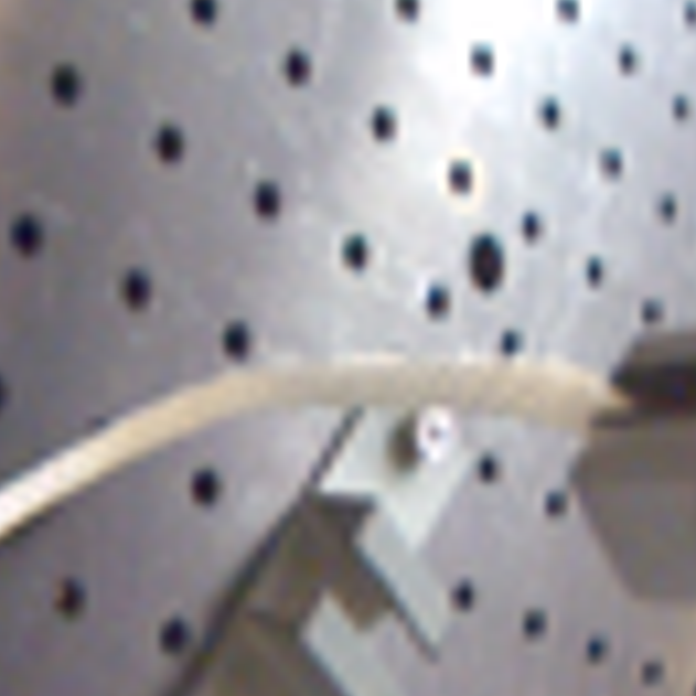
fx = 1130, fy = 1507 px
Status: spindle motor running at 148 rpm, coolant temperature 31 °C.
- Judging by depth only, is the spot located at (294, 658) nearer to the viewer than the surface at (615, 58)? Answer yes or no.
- Yes.
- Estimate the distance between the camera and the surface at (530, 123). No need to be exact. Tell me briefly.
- 289 millimetres, roughly.
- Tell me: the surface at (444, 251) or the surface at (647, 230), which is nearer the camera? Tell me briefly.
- the surface at (444, 251)
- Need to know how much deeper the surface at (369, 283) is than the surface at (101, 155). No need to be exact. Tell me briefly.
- About 35 millimetres further away.
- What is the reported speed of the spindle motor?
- The spindle motor is reported to be running at 148 rpm.
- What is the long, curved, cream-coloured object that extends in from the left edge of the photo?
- A cable or tube
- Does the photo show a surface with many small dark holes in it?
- Yes, it does.
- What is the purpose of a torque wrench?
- A torque wrench is used to tighten a fastener to a specified torque.
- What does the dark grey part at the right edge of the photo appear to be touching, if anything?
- The end of the cream-coloured strand
